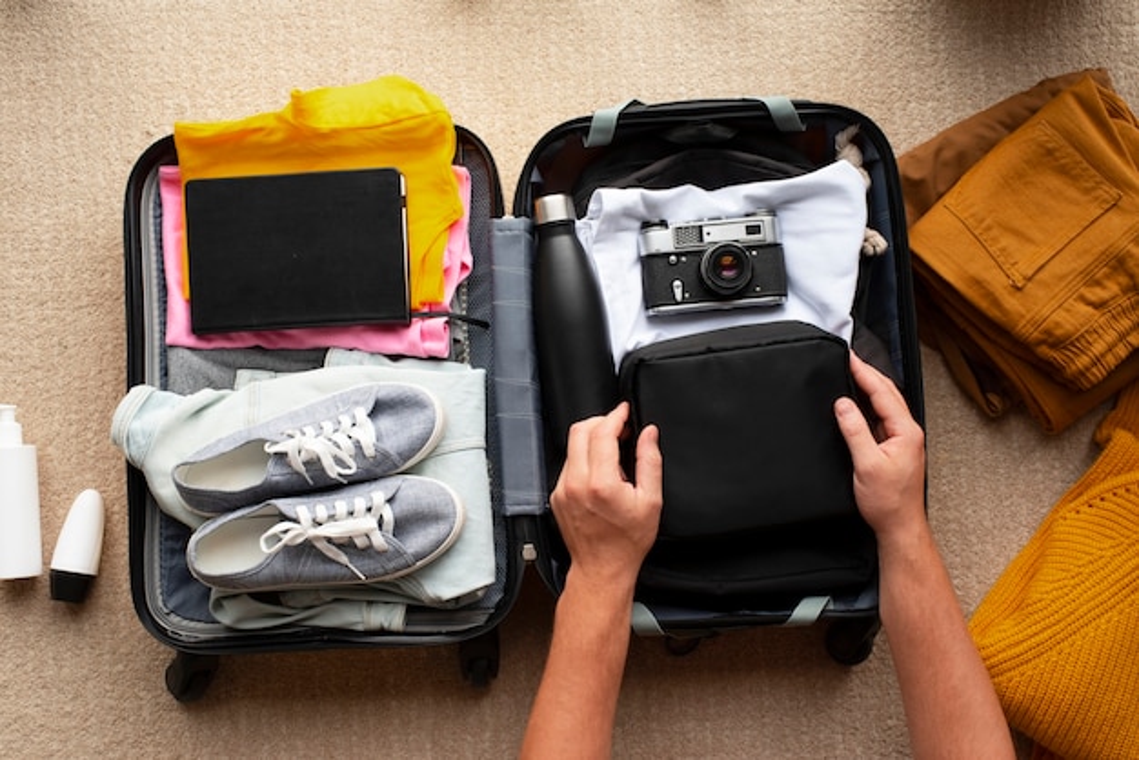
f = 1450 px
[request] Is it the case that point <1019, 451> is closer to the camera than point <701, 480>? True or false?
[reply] false
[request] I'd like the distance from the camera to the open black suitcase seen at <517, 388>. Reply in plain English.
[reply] I'd say 4.6 feet.
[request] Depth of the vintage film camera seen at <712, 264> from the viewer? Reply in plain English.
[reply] I'd say 4.6 feet.
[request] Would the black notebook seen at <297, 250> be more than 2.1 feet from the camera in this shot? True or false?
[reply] true
